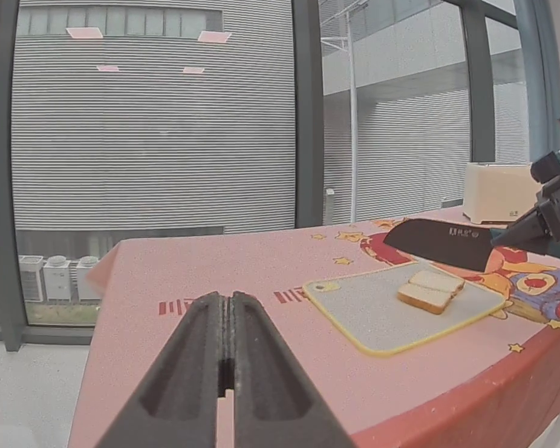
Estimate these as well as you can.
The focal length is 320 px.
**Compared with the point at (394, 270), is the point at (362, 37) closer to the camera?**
no

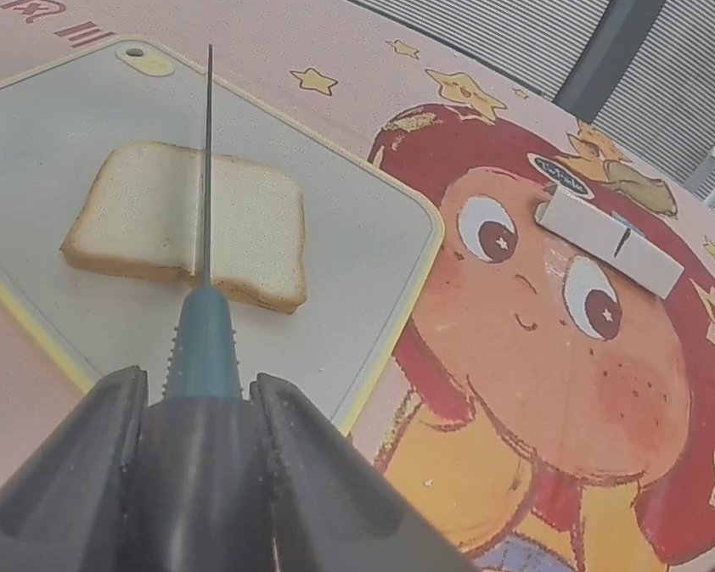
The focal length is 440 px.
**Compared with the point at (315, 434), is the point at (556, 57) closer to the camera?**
no

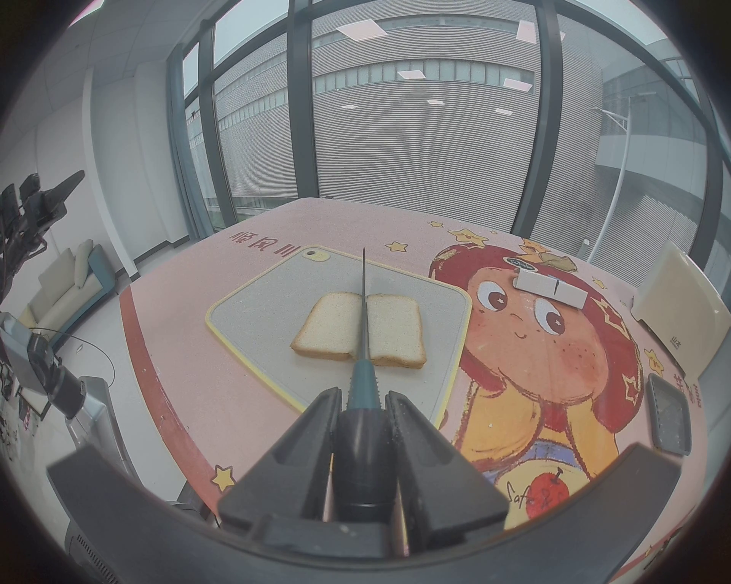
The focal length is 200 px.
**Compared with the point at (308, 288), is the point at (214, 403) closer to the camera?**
yes

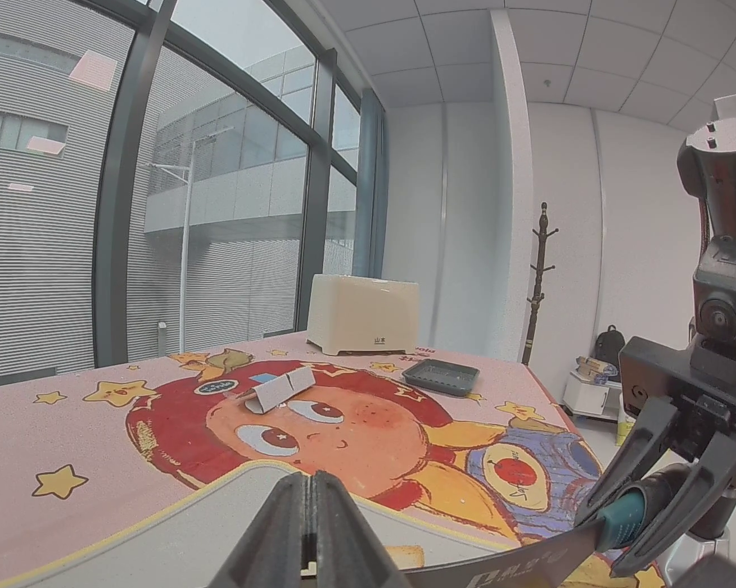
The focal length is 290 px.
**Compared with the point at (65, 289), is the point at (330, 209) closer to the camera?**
no

